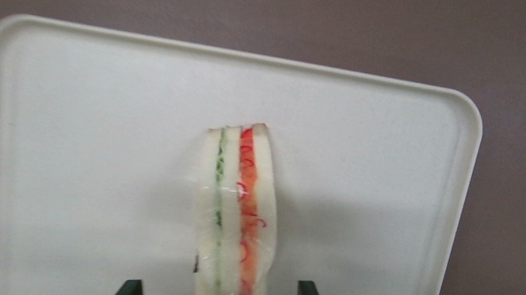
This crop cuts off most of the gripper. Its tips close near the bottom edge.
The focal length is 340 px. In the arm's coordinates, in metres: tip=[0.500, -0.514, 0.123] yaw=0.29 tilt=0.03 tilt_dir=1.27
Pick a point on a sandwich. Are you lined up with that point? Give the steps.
Sandwich: at (232, 239)
Where the gripper would land: (227, 249)
Offset right in the image ≈ 0.003 m
Offset up in the image ≈ 0.006 m
Image right, in the arm's axes = (cos(yaw), sin(yaw)) = (cos(0.29), sin(0.29)) = (0.958, 0.286)
Image up, in the arm's axes = (-sin(yaw), cos(yaw)) = (-0.286, 0.958)
Move = offset right × image right + offset up × image up = 0.003 × (0.958, 0.286) + 0.006 × (-0.286, 0.958) = (0.001, 0.007) m
Goal = tip + move = (0.500, -0.514) + (0.001, 0.007) = (0.501, -0.507) m
Distance to move = √(0.001² + 0.007²) = 0.007 m
Lined up (within 0.02 m)? 0.007 < 0.02, so yes
